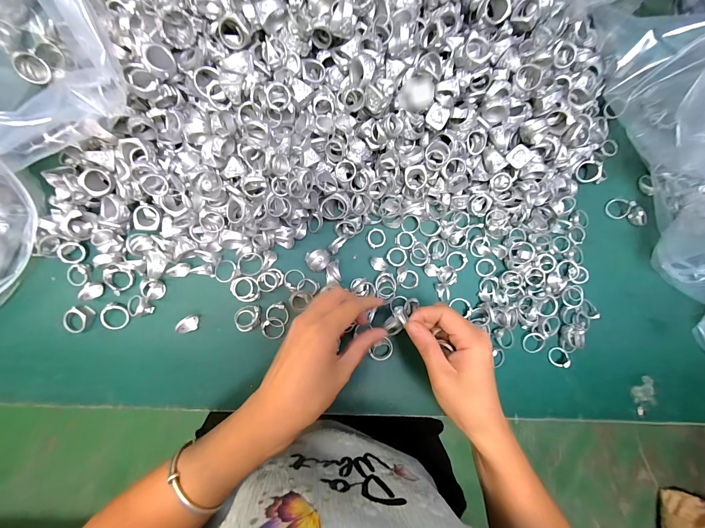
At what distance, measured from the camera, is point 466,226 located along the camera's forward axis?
36.8 cm

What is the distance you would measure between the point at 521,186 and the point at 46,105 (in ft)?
1.441

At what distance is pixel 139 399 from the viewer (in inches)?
11.86

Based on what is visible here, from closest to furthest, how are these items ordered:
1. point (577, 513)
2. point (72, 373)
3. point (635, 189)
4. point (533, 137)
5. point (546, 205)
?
point (72, 373)
point (533, 137)
point (546, 205)
point (635, 189)
point (577, 513)

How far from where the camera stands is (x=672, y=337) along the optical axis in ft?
1.285

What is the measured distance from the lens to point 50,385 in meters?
0.287

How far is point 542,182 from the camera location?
36.0 cm

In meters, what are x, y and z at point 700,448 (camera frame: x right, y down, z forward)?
(1.290, 0.686, 1.152)

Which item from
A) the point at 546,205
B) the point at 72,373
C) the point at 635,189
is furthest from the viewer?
the point at 635,189

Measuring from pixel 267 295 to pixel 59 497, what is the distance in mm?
1120

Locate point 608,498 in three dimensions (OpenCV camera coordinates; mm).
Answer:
(917, 841, 1115)

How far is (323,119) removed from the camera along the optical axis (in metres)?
0.301

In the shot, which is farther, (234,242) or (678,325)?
(678,325)

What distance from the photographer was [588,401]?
37.9 centimetres

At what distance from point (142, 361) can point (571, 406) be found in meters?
0.477

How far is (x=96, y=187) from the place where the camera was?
0.939 feet

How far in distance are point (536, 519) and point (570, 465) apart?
115.9cm

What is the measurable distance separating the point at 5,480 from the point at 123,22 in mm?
1221

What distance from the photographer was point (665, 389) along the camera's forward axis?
0.377m

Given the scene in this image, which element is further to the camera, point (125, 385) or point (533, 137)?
point (533, 137)

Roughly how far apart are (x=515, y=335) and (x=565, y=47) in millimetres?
325

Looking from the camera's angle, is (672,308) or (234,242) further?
(672,308)

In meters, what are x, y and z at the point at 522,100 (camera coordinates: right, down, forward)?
(0.179, -0.172, 0.328)
